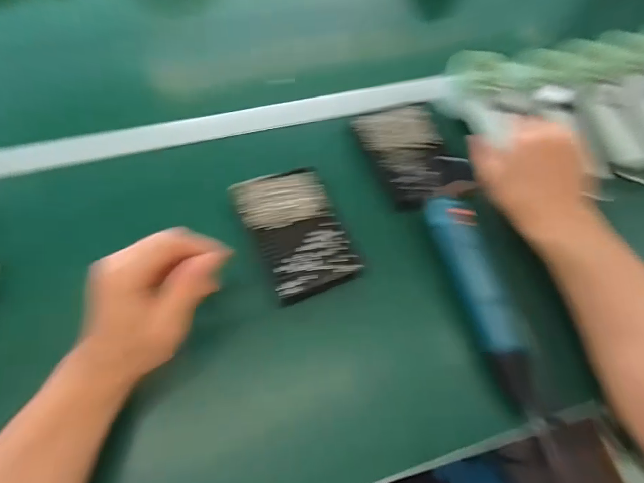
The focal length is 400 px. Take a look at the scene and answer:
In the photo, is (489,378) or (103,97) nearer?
(489,378)

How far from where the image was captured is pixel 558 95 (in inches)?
19.48

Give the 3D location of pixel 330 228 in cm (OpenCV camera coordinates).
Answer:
(0.8, -1.3, 41.9)

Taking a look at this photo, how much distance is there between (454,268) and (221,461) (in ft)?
0.99

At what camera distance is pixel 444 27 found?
1.42 m

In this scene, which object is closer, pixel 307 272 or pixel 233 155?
pixel 307 272

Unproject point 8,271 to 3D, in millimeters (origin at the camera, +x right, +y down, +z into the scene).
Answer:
(-308, 30, 377)

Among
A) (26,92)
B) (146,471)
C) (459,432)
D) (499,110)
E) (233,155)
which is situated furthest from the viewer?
(26,92)

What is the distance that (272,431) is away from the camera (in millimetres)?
425

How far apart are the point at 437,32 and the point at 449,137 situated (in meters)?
1.16

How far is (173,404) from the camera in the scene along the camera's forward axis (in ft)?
1.28

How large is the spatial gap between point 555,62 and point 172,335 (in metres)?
0.55

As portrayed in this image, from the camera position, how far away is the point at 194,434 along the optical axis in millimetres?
394

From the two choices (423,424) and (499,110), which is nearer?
(423,424)

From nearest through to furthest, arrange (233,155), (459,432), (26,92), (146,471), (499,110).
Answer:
(146,471), (459,432), (499,110), (233,155), (26,92)

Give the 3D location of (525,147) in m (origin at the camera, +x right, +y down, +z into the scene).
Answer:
(0.226, -0.106, 0.460)

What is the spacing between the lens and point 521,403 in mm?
369

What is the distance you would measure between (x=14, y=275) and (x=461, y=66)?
1.843 ft

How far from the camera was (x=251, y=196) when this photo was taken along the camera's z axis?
419 mm

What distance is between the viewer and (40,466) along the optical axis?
0.858 ft

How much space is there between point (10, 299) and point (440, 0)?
4.880ft

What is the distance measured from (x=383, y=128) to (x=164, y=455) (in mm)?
430

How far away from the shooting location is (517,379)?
37.2cm
